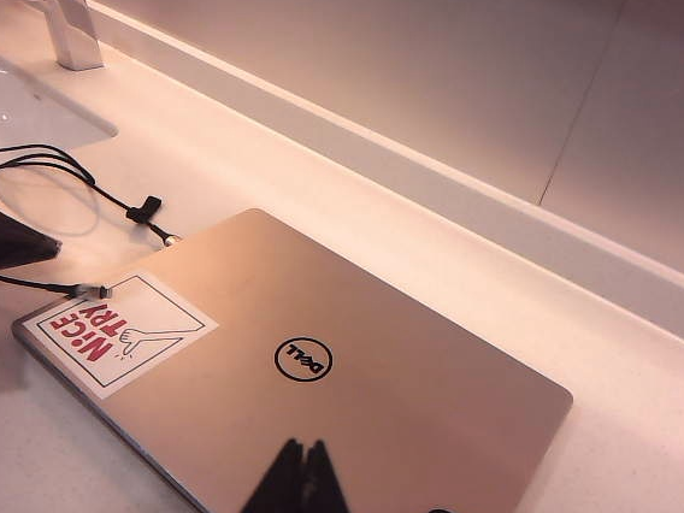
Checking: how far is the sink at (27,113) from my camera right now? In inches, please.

That's 26.0 inches.

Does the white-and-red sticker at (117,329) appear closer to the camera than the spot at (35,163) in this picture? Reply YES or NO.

YES.

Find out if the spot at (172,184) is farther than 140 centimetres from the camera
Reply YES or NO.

NO.

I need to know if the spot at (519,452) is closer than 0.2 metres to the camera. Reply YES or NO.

NO.

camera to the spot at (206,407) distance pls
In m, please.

That's 0.339 metres.

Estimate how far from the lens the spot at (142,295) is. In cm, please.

The depth is 40.8 centimetres.

